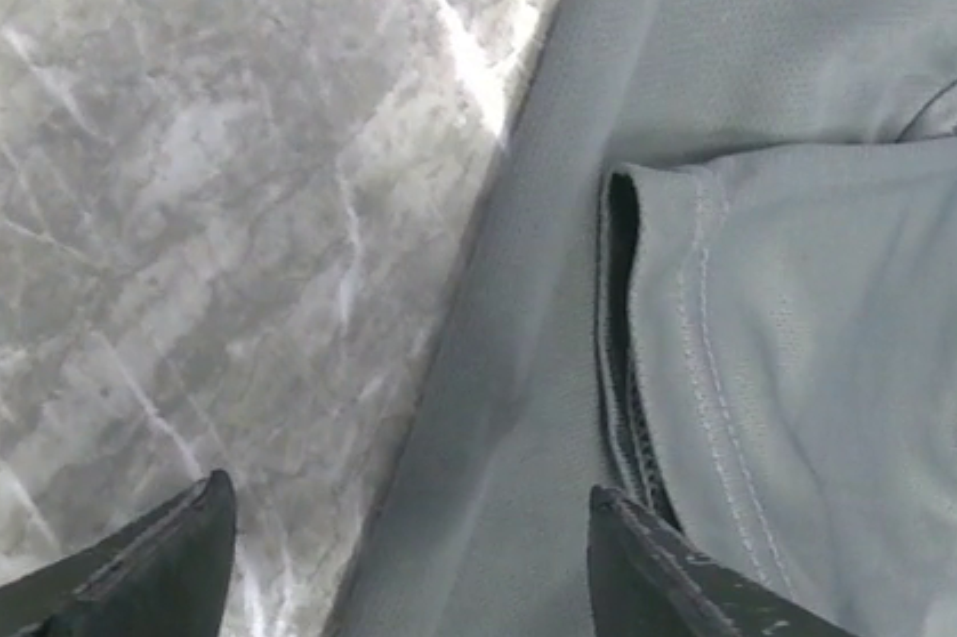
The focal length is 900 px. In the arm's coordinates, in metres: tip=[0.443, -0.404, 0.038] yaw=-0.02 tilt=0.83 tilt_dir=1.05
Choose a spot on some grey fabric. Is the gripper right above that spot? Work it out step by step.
Grey fabric: at (891, 190)
Spot straight below the gripper: (373, 480)
Error right in the picture ~ 0.111 m
Error up in the picture ~ 0.054 m
Picture right, in the arm's axes = (cos(yaw), sin(yaw)) = (cos(-0.02), sin(-0.02)) = (1.000, -0.020)
Picture up, in the arm's axes = (-sin(yaw), cos(yaw)) = (0.020, 1.000)
Move = error right * picture right + error up * picture up = 0.111 * (1.000, -0.020) + 0.054 * (0.020, 1.000) = (0.112, 0.052) m
Target = tip + move = (0.443, -0.404) + (0.112, 0.052) = (0.555, -0.352) m
Distance to move = sqrt(0.112**2 + 0.052**2) = 0.123 m
Lined up (within 0.02 m)? 0.123 >= 0.02, so no
